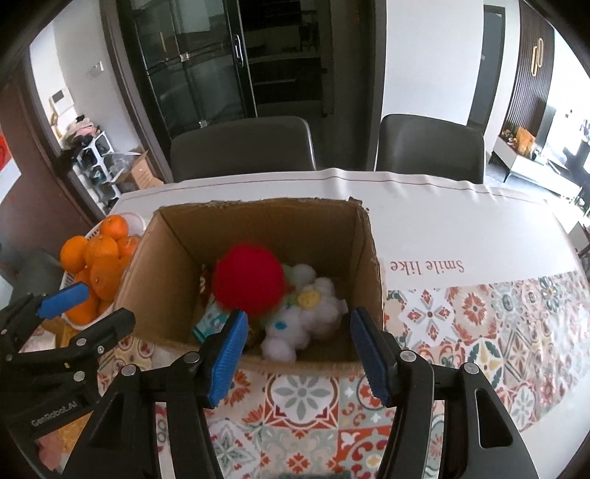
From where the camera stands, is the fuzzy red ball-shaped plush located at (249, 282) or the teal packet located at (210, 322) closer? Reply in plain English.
Weighing the fuzzy red ball-shaped plush located at (249, 282) against the teal packet located at (210, 322) for camera distance, the nearer is the fuzzy red ball-shaped plush.

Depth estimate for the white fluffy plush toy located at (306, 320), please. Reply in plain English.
The distance from the camera to the white fluffy plush toy located at (306, 320) is 231 mm.

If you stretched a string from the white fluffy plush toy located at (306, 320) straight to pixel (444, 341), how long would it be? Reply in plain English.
The actual distance between the white fluffy plush toy located at (306, 320) and pixel (444, 341) is close to 209 mm.

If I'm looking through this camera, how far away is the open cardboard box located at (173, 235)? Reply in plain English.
From the viewpoint of this photo, the open cardboard box located at (173, 235) is 264 mm away.

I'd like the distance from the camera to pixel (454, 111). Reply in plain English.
By my estimate, pixel (454, 111) is 914 mm from the camera.

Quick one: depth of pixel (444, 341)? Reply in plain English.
From the viewpoint of this photo, pixel (444, 341) is 257 mm away.

